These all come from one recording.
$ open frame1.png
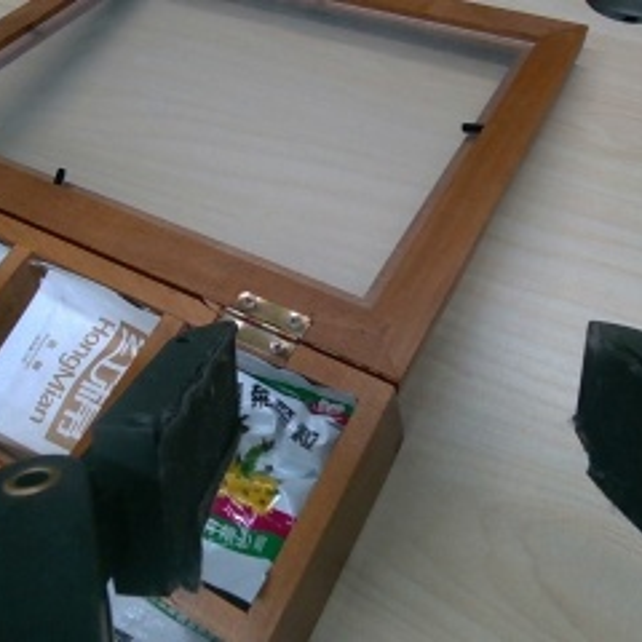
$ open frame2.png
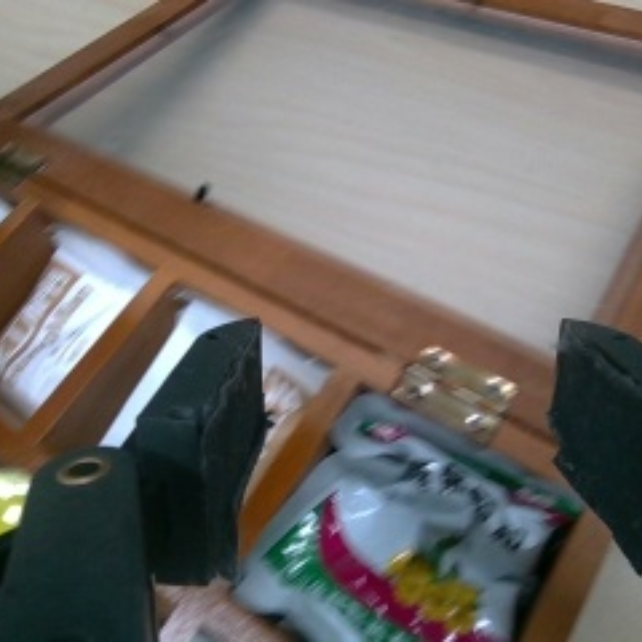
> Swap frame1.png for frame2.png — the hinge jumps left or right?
right
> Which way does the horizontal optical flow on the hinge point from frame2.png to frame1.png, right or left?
left
